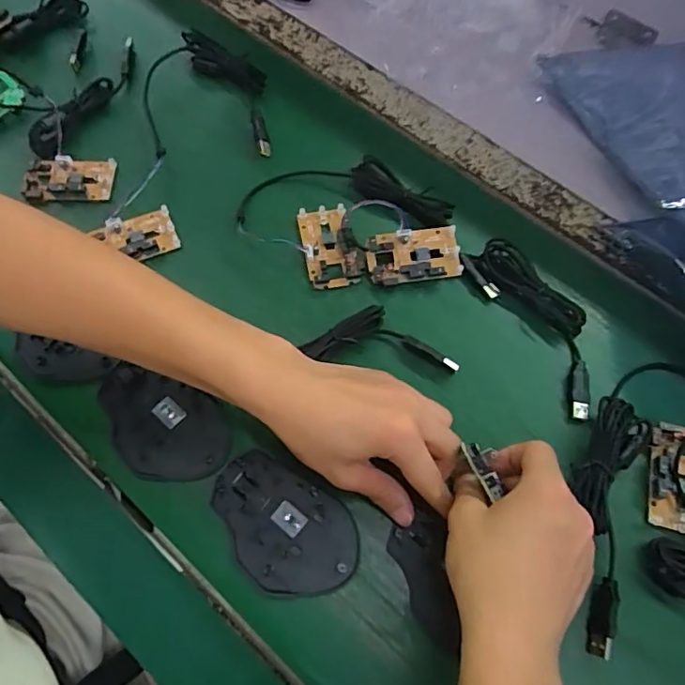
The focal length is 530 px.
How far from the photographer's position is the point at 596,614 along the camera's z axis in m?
0.347

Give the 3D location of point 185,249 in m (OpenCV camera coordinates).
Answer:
(-0.137, -0.081, 0.462)

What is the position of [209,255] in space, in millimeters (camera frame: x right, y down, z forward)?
(-116, -76, 461)

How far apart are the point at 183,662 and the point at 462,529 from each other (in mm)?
192

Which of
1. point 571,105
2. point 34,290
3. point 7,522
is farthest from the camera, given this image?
point 571,105

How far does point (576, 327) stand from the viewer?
0.431 meters

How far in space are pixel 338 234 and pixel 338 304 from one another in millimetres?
65

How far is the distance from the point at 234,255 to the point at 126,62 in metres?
0.257

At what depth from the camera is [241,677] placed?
1.080ft

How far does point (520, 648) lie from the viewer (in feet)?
0.857

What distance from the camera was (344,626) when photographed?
0.344 meters

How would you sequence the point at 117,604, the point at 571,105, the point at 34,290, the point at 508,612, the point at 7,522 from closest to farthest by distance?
1. the point at 508,612
2. the point at 34,290
3. the point at 117,604
4. the point at 7,522
5. the point at 571,105

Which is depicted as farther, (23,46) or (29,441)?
(23,46)

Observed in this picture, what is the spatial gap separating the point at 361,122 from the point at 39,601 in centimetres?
51.4

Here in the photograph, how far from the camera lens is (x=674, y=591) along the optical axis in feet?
1.161

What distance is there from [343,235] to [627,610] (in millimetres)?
349

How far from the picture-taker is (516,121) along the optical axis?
56.0 cm

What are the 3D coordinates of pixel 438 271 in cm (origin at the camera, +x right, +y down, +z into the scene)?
(8.2, -6.0, 45.1)

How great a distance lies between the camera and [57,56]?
57.8 cm

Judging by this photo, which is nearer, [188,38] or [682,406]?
[682,406]

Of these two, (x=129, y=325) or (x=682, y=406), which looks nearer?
(x=129, y=325)

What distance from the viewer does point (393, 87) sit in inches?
21.73

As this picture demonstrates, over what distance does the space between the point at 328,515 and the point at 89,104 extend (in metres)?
0.453
